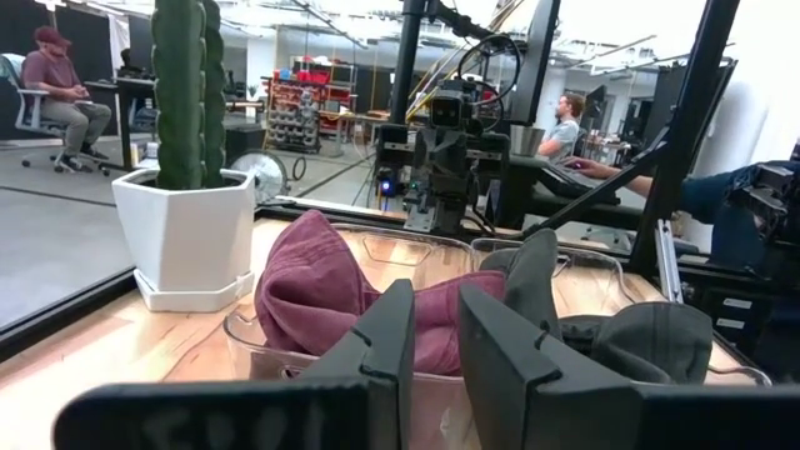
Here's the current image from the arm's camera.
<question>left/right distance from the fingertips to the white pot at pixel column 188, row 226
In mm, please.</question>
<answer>My estimate is 240mm to the left.</answer>
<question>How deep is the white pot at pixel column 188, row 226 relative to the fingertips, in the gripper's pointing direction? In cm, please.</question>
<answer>About 30.5cm along the axis.</answer>
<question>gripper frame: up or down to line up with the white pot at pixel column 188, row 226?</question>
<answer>Move down.</answer>
